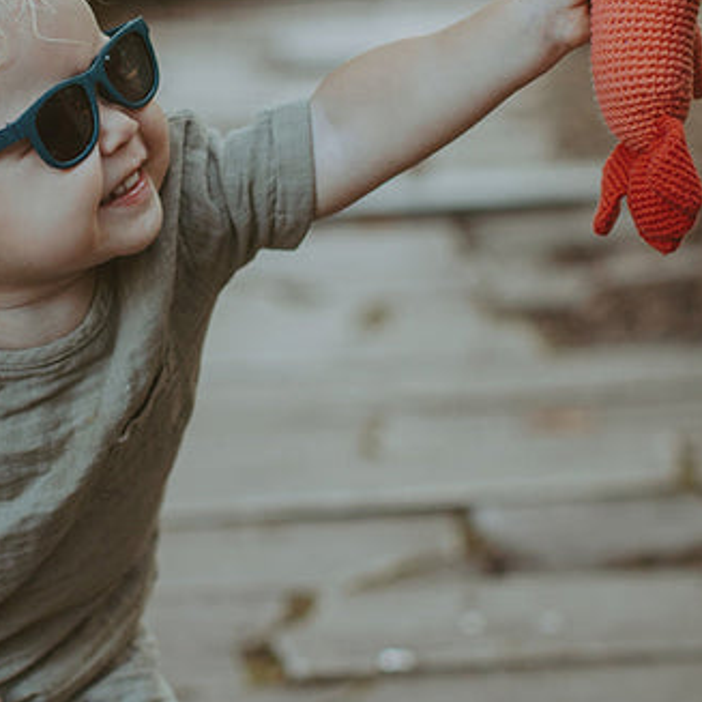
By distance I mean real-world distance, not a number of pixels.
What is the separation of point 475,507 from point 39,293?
1.87m

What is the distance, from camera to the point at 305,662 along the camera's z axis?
9.22 feet

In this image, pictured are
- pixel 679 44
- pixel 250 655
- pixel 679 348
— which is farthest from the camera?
pixel 679 348

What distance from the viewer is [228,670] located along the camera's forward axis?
2804 mm

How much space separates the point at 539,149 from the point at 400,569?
3.16 meters

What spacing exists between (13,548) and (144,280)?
0.94ft

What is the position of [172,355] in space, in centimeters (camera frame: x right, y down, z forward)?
(-18, 0, 170)

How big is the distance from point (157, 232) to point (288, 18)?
692cm

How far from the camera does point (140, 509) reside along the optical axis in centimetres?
177

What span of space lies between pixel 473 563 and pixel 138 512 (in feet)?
4.82

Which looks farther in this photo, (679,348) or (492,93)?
(679,348)

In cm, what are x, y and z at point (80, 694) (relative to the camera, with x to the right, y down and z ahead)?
(-28, 36, 180)

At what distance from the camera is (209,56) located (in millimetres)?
7464

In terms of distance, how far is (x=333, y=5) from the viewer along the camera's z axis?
8587 millimetres

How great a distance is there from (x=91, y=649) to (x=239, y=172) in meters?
0.52

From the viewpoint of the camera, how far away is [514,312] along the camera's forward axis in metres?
4.49

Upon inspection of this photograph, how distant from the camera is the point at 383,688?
2744 mm

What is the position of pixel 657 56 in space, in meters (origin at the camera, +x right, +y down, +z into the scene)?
(0.26, -0.25, 1.48)

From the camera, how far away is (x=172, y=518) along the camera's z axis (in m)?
3.36

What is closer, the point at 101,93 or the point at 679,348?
the point at 101,93

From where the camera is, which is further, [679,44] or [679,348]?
[679,348]

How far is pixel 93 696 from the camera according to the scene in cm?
180

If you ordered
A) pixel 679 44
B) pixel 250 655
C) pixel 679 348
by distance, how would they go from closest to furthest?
pixel 679 44, pixel 250 655, pixel 679 348
